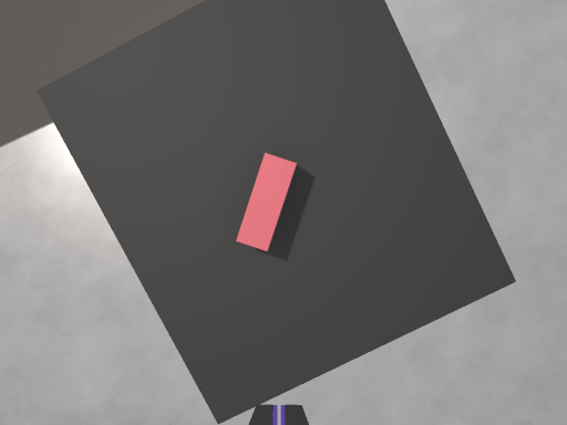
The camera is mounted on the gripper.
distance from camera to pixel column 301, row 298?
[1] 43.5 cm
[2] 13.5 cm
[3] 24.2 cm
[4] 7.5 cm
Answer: 1
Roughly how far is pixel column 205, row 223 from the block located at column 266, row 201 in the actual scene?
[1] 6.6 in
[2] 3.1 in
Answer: 2
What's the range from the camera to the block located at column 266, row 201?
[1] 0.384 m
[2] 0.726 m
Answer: 1
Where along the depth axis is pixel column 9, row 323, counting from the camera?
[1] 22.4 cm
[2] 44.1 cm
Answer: 2
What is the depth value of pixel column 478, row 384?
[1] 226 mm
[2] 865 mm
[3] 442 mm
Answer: 3
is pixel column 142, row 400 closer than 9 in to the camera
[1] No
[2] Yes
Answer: 1
